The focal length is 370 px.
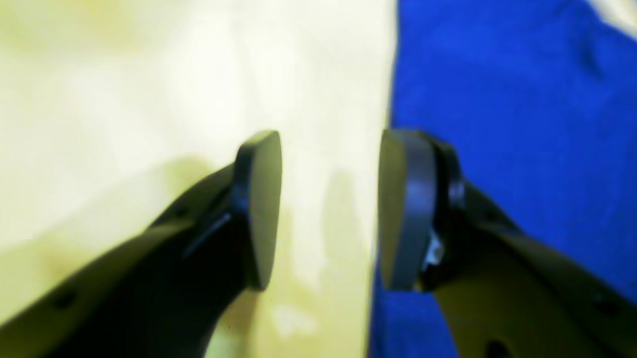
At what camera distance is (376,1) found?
19.6 cm

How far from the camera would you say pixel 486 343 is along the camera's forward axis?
75 millimetres

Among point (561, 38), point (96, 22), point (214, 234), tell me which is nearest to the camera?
point (214, 234)

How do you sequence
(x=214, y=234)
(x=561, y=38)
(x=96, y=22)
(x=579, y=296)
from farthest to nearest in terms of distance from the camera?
(x=561, y=38) → (x=96, y=22) → (x=214, y=234) → (x=579, y=296)

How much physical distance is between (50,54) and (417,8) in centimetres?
17.5

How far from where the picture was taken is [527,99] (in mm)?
256

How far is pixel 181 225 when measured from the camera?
0.261 ft

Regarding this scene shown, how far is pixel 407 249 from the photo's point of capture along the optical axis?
0.090m

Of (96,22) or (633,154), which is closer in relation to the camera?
(96,22)

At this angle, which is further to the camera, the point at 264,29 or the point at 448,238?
the point at 264,29

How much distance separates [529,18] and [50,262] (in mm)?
310

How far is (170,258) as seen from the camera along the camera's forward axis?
7.2cm

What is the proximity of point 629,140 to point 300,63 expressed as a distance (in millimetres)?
331

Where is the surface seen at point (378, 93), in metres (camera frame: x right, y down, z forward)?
(0.032, -0.045, 0.195)

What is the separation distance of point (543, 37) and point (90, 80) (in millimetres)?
289

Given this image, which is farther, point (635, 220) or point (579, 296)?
point (635, 220)

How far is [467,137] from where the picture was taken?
22.6cm

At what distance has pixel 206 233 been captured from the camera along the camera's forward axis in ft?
0.259

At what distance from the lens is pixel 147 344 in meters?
0.066

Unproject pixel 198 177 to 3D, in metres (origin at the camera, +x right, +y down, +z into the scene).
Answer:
(-0.048, 0.000, 0.153)

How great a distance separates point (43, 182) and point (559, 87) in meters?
0.322

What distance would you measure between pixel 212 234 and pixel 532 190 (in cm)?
24.9

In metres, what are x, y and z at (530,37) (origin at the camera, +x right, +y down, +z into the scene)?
(0.154, -0.103, 0.259)
